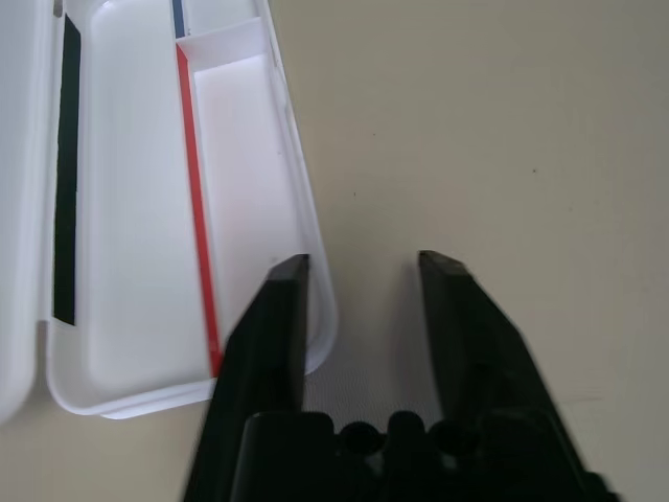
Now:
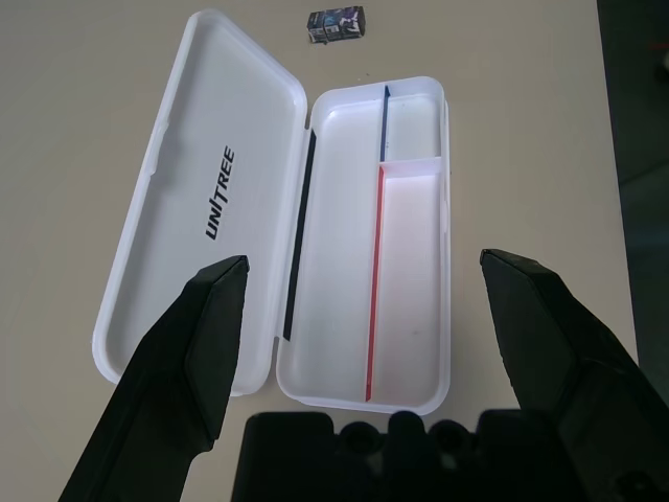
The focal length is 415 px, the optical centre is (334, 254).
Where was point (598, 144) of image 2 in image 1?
out of view
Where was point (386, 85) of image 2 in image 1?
out of view
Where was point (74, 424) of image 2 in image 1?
out of view
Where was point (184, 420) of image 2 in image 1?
on the gripper
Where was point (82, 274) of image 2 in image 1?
out of view
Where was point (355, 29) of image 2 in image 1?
out of view
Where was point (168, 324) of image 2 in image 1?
on the gripper
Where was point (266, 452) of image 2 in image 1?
on the gripper
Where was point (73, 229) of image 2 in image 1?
out of view
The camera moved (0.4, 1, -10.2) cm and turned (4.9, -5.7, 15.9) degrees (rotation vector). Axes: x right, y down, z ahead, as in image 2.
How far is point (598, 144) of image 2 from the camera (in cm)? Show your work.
In image 1: out of view, so can't triangulate
Depth by eye ≈ 23.2 cm
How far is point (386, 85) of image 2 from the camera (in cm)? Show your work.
In image 1: out of view, so can't triangulate
Depth by eye ≈ 27.5 cm
